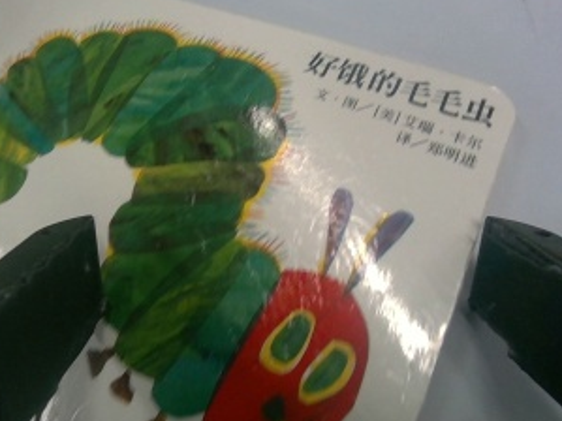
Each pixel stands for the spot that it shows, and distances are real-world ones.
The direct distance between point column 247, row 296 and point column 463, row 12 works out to 11.7 cm.
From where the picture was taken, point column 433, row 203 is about 10.0 cm away.
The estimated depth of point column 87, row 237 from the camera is 7.7 cm.
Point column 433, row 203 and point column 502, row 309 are 3.0 cm apart.
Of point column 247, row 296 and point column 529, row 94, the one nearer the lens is point column 247, row 296.
